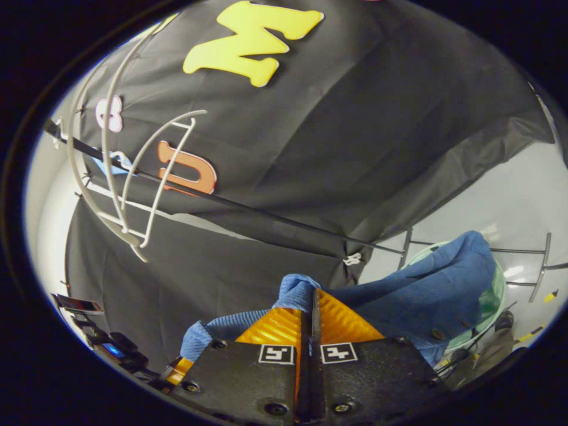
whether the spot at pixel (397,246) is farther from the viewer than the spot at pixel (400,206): Yes
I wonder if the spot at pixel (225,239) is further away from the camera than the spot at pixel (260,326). Yes
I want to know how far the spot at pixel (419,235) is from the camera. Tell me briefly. Close to 100.6 cm.
